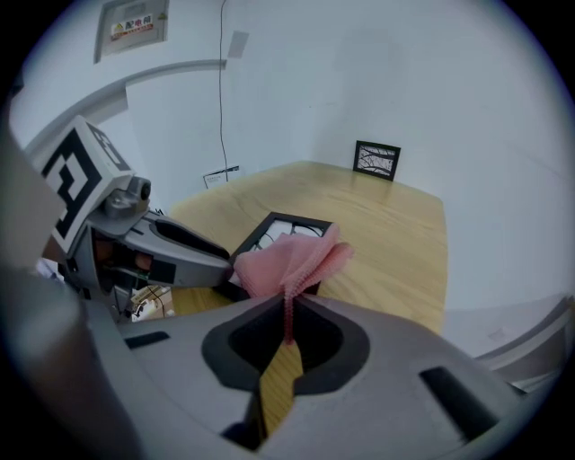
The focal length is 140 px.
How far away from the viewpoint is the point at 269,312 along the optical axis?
7.7 cm

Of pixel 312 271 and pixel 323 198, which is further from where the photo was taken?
pixel 323 198

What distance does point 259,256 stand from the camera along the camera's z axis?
0.138 meters

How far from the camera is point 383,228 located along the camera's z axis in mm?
203

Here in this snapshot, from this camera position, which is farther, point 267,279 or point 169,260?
point 267,279

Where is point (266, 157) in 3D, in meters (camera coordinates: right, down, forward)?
(-0.145, -0.464, 0.846)

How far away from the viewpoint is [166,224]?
121mm

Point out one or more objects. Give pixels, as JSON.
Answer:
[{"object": "cloth", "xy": [292, 261]}]

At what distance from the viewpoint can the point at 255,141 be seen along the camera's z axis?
33.36 inches

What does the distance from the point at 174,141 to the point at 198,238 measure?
0.979 m

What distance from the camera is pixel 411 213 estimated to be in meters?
0.231

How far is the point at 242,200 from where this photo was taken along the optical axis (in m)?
0.317

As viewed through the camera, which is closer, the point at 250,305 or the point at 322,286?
the point at 250,305

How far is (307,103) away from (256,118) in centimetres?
43.3

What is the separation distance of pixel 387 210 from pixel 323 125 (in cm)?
43.6

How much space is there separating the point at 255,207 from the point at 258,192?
0.081m

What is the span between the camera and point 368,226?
0.684ft

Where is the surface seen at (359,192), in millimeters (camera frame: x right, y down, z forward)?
(179, -85, 310)
